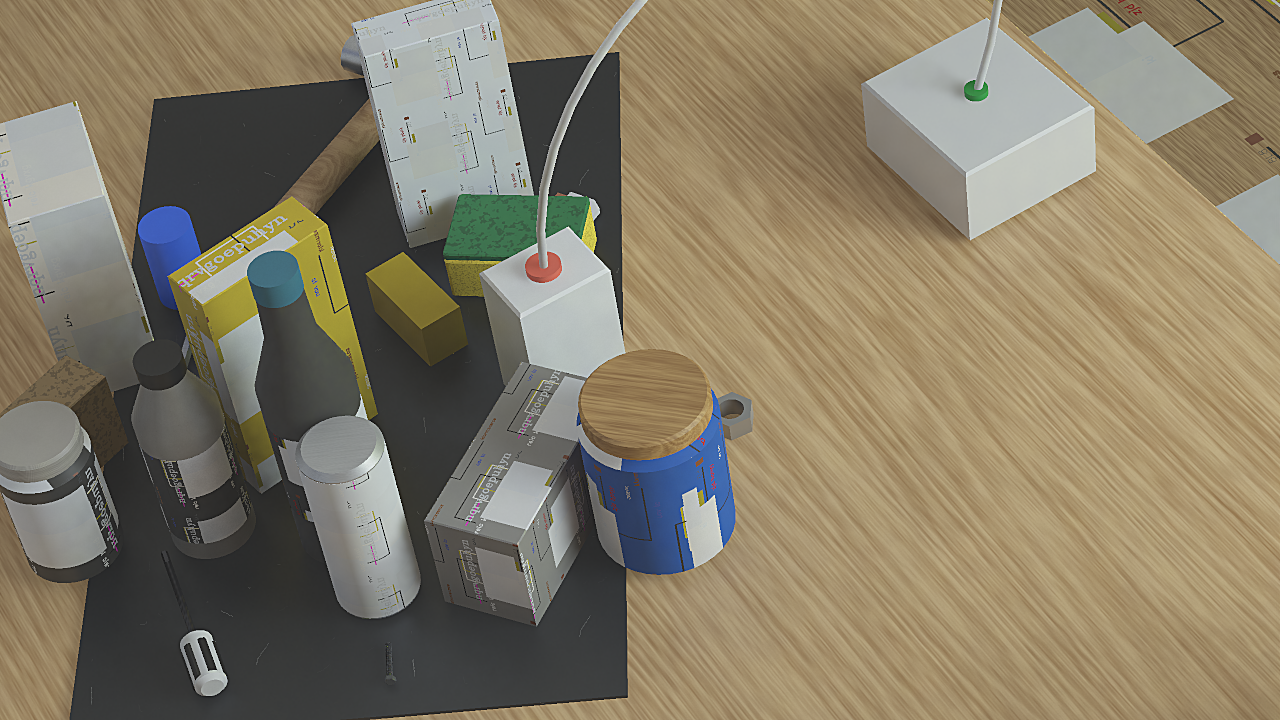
measured depth of the jar at (x=57, y=493)	1.96 meters
d(the block at (x=417, y=309), the bottle at (x=189, y=455))	0.22 meters
the box at (x=71, y=243) z distance from camera	2.03 meters
the block at (x=417, y=309) depth	2.10 meters
